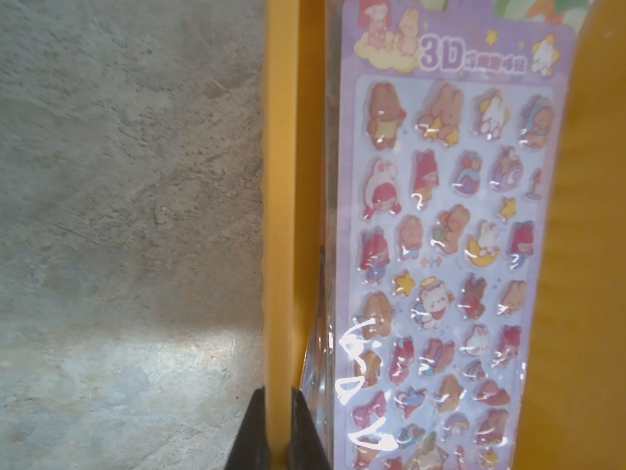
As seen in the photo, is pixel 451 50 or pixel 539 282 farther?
pixel 539 282

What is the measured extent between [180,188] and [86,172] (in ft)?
0.113

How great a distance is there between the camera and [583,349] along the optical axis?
0.134 metres

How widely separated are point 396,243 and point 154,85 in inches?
4.36

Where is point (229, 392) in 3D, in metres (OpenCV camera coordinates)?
(-0.041, 0.073, 0.129)

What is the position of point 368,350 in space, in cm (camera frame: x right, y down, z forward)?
(2.3, 4.6, 11.7)

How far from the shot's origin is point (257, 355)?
13.0 centimetres

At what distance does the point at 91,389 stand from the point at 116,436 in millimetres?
25

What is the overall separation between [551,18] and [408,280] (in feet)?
0.339

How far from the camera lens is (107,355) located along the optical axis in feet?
0.356

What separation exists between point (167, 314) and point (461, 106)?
14.1cm

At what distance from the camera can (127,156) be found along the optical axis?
10.1 centimetres

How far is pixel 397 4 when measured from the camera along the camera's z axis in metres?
0.095

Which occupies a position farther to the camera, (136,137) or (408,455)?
(408,455)

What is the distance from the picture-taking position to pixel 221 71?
10.8 cm

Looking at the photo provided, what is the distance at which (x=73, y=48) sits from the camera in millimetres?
91

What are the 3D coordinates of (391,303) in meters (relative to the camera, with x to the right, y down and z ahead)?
(0.032, 0.026, 0.116)

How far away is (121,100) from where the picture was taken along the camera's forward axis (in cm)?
9.8

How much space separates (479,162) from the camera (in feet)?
0.379

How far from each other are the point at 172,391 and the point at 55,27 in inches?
5.63
